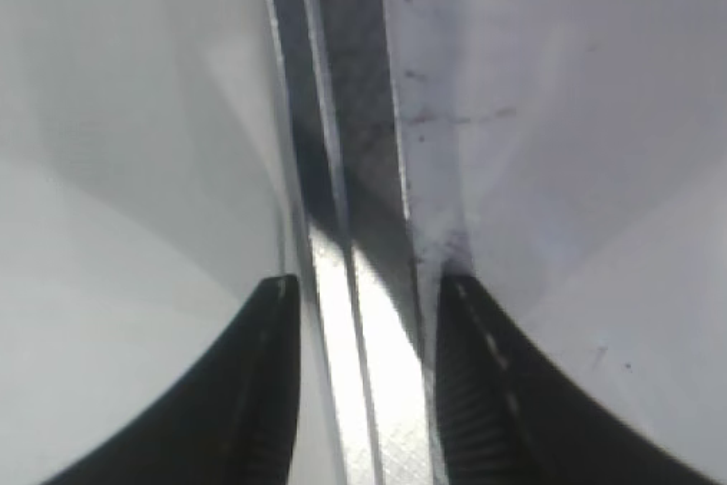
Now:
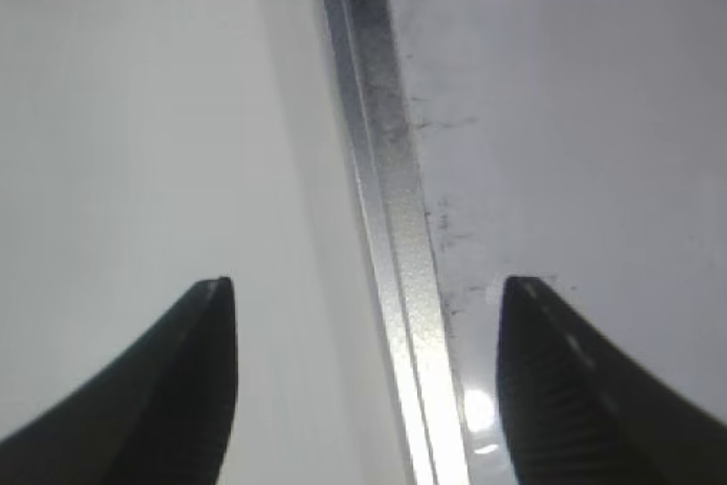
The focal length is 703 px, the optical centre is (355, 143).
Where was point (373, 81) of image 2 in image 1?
[338, 37]
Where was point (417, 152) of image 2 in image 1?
[405, 157]
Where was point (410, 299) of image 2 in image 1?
[379, 371]
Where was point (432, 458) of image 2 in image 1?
out of view
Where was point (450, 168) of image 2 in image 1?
[456, 183]
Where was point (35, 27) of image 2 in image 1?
out of view
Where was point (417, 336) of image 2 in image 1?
[386, 420]
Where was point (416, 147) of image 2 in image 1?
[403, 148]
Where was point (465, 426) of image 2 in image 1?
out of view
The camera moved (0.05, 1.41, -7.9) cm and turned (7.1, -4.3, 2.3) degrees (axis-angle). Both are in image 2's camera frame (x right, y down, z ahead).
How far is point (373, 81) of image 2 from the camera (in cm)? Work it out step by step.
Match in image 1: (338, 37)
Lens distortion: small
With the camera's turn undone = (338, 37) rotated by (-7.1, 4.3, -2.3) degrees = (388, 125)
Parallax in y = 125 − 81 = 44 px
Pixels from centre = 125 − 143 = -18 px
Depth = (focal length × move down − pixels from centre × move ahead) / parallax = (703 × 1.41 − (-18) × (-7.9)) / 44 = (991.23 − 142.2) / 44 = 849.03 / 44 = 19.3 cm
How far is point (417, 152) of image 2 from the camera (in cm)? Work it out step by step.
Match in image 1: (405, 157)
Lens distortion: small
With the camera's turn undone = (405, 157) rotated by (-7.1, 4.3, -2.3) degrees = (462, 242)
Parallax in y = 242 − 152 = 90 px
Pixels from centre = 242 − 143 = 99 px
Depth = (focal length × move down − pixels from centre × move ahead) / parallax = (703 × 1.41 − 99 × (-7.9)) / 90 = (991.23 − (-782.1)) / 90 = 1773.33 / 90 = 19.7 cm
